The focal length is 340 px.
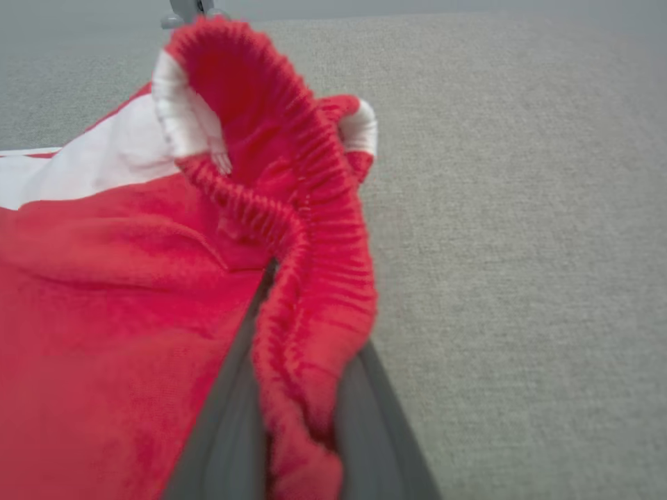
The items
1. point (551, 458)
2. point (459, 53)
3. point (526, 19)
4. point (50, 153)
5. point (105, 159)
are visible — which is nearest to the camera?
point (551, 458)

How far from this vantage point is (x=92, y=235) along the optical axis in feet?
0.411

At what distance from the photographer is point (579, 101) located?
0.204 meters

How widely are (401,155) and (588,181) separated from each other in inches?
3.56

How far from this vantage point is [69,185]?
13.8 cm

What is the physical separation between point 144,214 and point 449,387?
0.433ft

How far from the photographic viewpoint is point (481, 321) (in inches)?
5.32

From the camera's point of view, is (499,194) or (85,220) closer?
(85,220)

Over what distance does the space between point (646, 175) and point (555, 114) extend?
5.4 centimetres

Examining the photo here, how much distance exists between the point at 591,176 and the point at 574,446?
0.410ft

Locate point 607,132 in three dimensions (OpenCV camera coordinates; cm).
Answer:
(14.8, -6.3, 19.1)

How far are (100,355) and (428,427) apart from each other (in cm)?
11.9

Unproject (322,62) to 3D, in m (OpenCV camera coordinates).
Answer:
(-0.007, -0.120, 0.216)

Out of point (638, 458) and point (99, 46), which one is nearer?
point (638, 458)

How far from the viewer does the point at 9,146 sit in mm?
171

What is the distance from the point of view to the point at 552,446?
4.57 inches

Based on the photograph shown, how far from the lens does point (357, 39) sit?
0.772ft

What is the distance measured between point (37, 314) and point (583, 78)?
31.8 cm

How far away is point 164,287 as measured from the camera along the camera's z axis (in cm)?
12.4

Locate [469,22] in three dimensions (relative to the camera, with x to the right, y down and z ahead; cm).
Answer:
(9.9, -16.7, 25.2)

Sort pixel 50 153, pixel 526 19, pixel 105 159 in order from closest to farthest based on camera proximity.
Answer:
pixel 105 159 < pixel 50 153 < pixel 526 19

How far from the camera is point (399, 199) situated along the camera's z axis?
0.528ft

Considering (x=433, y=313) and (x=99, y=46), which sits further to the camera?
(x=99, y=46)
